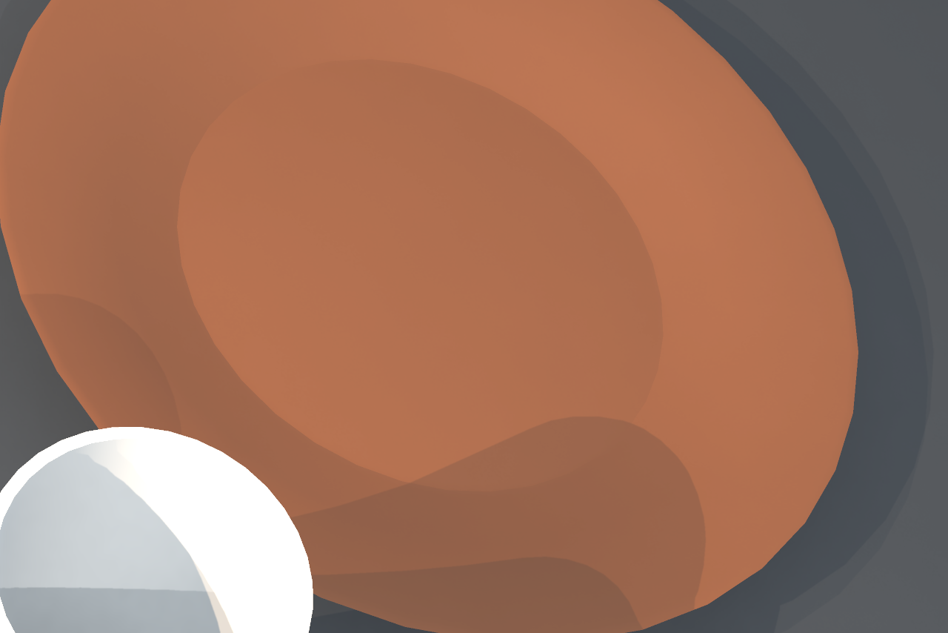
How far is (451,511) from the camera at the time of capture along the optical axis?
2.211 ft

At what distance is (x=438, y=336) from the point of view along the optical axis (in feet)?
2.33

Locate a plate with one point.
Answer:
(443,288)

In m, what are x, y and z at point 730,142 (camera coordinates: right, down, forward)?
(0.081, -0.055, 0.775)

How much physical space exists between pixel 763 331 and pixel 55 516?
0.27 metres

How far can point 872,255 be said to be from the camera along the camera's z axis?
79.7cm

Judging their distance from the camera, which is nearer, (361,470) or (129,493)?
(129,493)

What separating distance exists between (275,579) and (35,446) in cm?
12.8

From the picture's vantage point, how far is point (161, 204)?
696 millimetres

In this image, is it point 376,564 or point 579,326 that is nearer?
point 376,564

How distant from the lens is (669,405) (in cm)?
72.3

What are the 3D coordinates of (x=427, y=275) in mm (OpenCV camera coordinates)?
(-14, -12, 719)

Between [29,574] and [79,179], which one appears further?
[79,179]

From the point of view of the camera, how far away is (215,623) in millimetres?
566

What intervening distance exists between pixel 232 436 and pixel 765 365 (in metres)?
0.17

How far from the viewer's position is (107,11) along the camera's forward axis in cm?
71.0

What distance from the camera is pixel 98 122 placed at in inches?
27.30

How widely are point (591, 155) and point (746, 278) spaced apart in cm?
6.3
